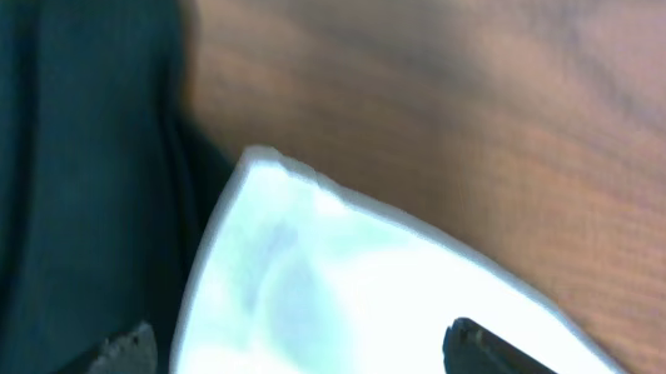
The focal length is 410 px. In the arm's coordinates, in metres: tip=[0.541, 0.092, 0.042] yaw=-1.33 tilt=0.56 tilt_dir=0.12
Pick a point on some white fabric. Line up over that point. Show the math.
White fabric: pixel (332, 285)
Going straight down, the gripper lands at: (287, 310)
Error right in the image ~ 0.014 m
Error up in the image ~ 0.008 m
Image right, in the arm's axes = (cos(yaw), sin(yaw)) = (cos(-1.33), sin(-1.33)) = (0.238, -0.971)
Image up, in the arm's axes = (-sin(yaw), cos(yaw)) = (0.971, 0.238)
Move = error right * image right + error up * image up = 0.014 * (0.238, -0.971) + 0.008 * (0.971, 0.238) = (0.011, -0.012) m
New position = tip + move = (0.541, 0.092) + (0.011, -0.012) = (0.552, 0.080) m
Distance to move = sqrt(0.011**2 + (-0.012)**2) = 0.016 m
Lined up before moving (within 0.02 m)? 0.016 < 0.02, so yes
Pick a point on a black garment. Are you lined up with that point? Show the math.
Black garment: pixel (63, 176)
Going straight down, the gripper lands at: (287, 310)
Error right in the image ~ -0.076 m
Error up in the image ~ 0.043 m
Image right, in the arm's axes = (cos(yaw), sin(yaw)) = (cos(-1.33), sin(-1.33)) = (0.238, -0.971)
Image up, in the arm's axes = (-sin(yaw), cos(yaw)) = (0.971, 0.238)
Move = error right * image right + error up * image up = -0.076 * (0.238, -0.971) + 0.043 * (0.971, 0.238) = (0.024, 0.084) m
New position = tip + move = (0.541, 0.092) + (0.024, 0.084) = (0.565, 0.176) m
Distance to move = sqrt(0.024**2 + 0.084**2) = 0.087 m
Lined up (within 0.02 m)? 0.087 >= 0.02, so no
